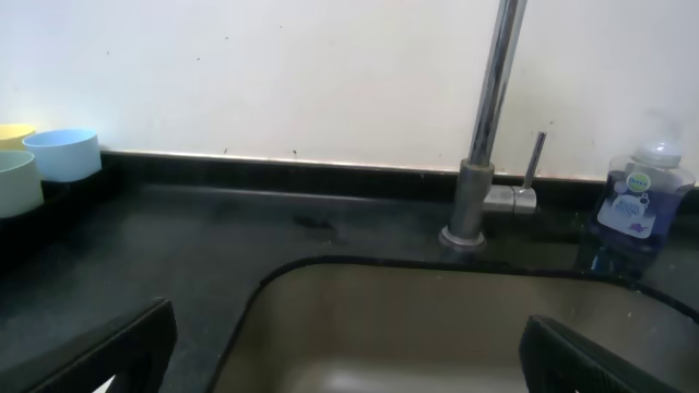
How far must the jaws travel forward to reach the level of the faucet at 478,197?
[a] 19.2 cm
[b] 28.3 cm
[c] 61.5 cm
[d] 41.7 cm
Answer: b
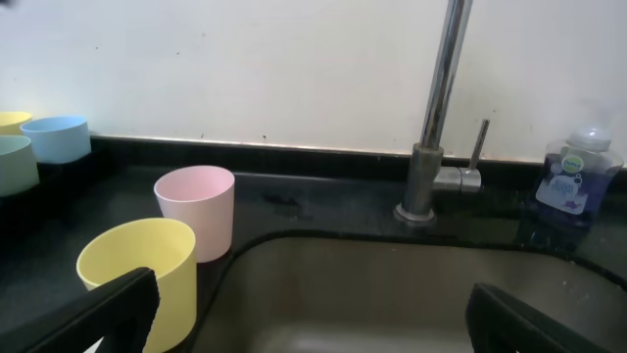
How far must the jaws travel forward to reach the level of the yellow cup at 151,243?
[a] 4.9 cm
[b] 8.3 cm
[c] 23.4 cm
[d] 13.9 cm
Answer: d
